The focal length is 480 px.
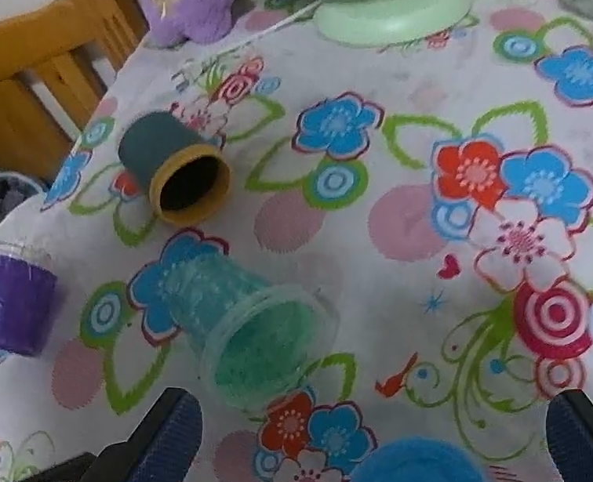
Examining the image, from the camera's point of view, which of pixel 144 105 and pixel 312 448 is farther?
pixel 144 105

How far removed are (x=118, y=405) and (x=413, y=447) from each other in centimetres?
22.7

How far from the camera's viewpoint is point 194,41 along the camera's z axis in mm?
567

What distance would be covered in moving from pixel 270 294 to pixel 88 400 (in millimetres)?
186

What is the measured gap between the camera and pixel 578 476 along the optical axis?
85mm

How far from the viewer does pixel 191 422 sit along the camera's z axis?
0.382 ft

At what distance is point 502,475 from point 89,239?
38.0cm

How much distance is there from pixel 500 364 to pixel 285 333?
12.4cm

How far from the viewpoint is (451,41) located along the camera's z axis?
0.425 meters

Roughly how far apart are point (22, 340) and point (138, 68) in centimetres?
38.6

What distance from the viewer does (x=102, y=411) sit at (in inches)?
12.25

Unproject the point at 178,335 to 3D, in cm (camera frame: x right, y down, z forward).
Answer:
(-8.3, 6.5, 32.6)

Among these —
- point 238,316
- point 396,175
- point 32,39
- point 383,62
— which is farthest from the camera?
point 32,39

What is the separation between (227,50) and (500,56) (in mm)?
304

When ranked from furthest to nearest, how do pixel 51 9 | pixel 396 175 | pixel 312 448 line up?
pixel 51 9 → pixel 396 175 → pixel 312 448

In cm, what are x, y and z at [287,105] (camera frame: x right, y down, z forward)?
(-1.1, -12.5, 43.5)

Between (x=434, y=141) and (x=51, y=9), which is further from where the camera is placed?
(x=51, y=9)

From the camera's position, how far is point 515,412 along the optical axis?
0.228m

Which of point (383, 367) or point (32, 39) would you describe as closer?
point (383, 367)

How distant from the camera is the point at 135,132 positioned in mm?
396

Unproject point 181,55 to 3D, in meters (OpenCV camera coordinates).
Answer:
(-0.150, -0.232, 0.567)

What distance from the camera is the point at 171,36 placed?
56.6 centimetres

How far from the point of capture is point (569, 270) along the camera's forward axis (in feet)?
0.858
